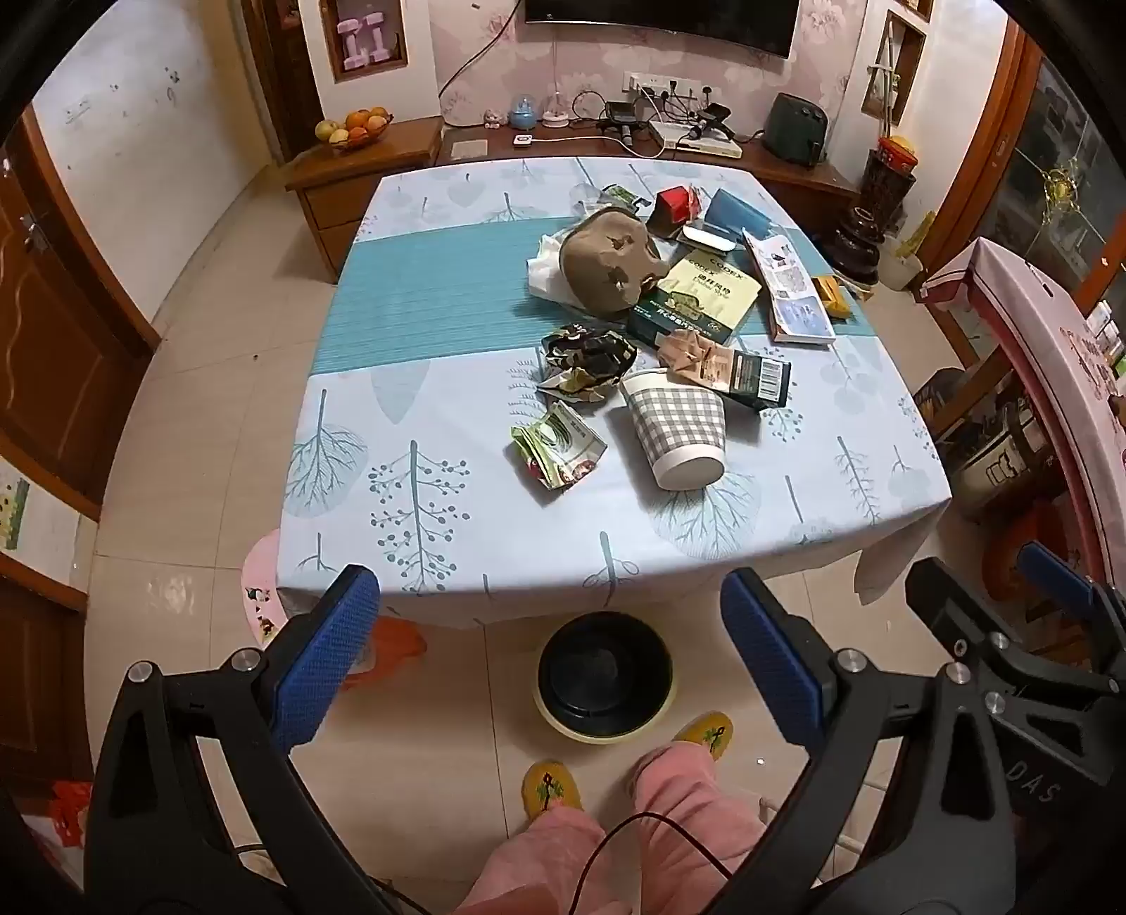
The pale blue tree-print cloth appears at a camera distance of 32.5 centimetres.
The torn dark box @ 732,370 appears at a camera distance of 32.3 centimetres.
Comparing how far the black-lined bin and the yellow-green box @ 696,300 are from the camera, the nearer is the yellow-green box.
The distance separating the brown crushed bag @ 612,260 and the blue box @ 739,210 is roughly 27.0 centimetres.
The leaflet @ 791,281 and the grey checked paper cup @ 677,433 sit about 30.4 centimetres from each other.
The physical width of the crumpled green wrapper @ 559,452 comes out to 5.5 centimetres.
